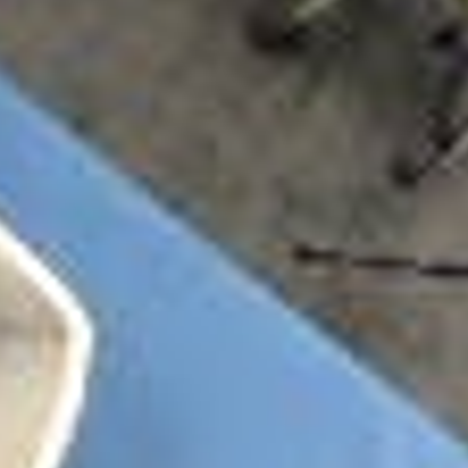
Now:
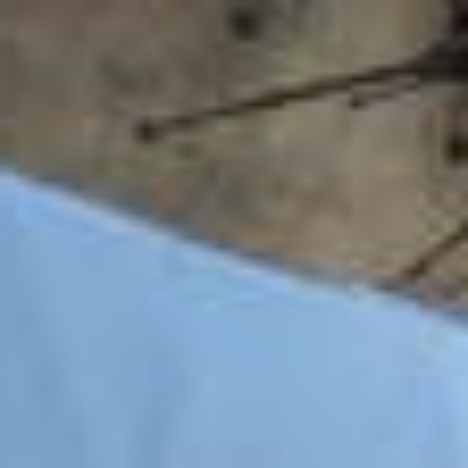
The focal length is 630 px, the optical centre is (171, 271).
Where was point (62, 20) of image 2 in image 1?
[254, 132]
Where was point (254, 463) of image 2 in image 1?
out of view
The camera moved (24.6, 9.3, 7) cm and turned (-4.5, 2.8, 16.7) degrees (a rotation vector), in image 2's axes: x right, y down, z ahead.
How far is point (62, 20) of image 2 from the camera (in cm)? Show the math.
Same point in image 1: (254, 132)
Lens distortion: too large to triangulate
Depth ≈ 132.1 cm
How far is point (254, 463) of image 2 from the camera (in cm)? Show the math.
Same point in image 1: out of view, so can't triangulate
Depth ≈ 44.7 cm
